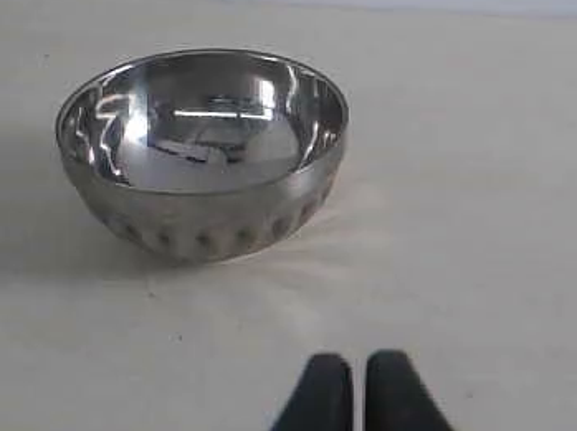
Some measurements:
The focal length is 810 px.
Prompt: Quick check: width of the ribbed steel bowl at (200, 152) (centimetres)?
Response: 12.5

Prompt: Camera-to-ribbed steel bowl at (200, 152) range (centimetres)?
Response: 43.2

